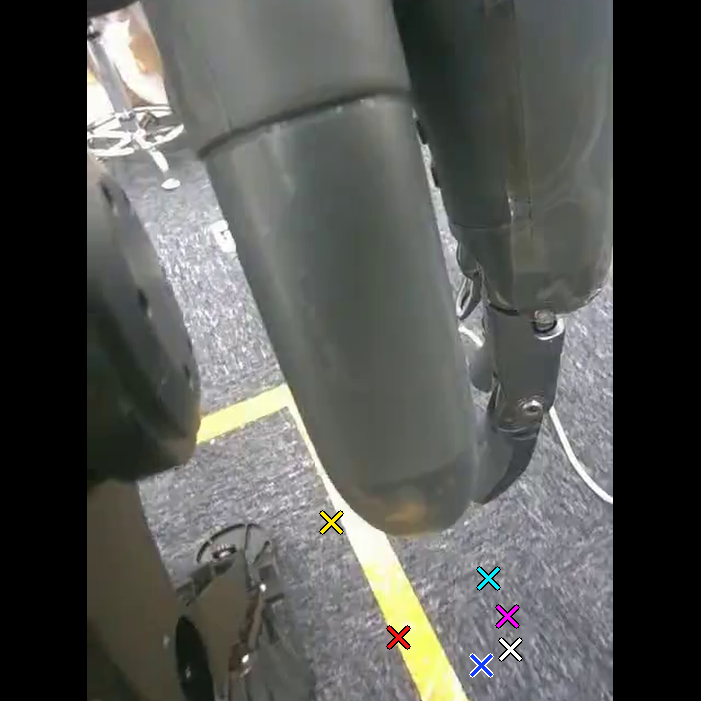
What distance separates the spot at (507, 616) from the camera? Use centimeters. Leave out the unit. 55.8
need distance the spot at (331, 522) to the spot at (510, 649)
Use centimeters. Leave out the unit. 25.6
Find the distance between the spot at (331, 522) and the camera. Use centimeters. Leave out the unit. 63.4
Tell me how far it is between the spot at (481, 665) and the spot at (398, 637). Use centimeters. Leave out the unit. 9.5
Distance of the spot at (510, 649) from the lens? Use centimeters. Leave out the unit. 53.4
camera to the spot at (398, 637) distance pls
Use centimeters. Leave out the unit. 54.0
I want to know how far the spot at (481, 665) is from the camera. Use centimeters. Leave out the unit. 52.4
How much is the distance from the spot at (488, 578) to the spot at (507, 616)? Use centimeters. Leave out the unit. 4.6
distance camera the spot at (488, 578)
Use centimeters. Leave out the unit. 58.7
